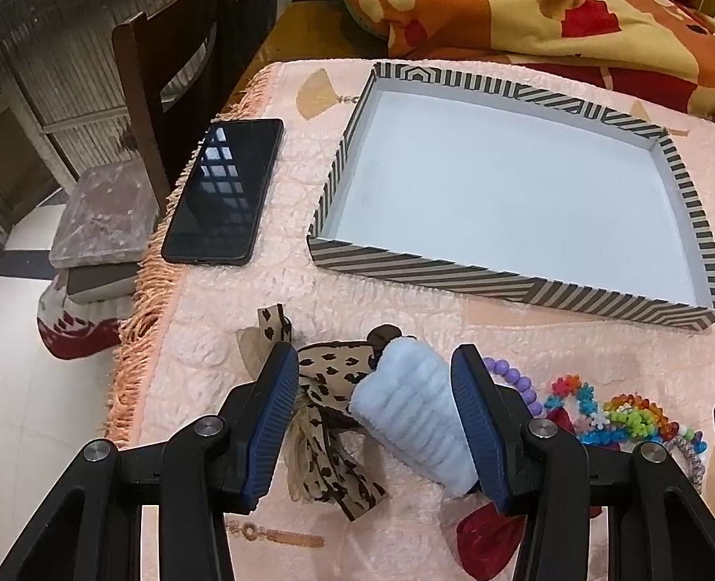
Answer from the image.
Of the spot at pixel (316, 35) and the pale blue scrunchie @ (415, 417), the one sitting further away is the spot at pixel (316, 35).
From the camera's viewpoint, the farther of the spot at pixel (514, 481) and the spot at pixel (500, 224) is the spot at pixel (500, 224).
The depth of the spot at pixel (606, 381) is 22.2 cm.
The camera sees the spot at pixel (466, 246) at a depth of 27.5 cm.
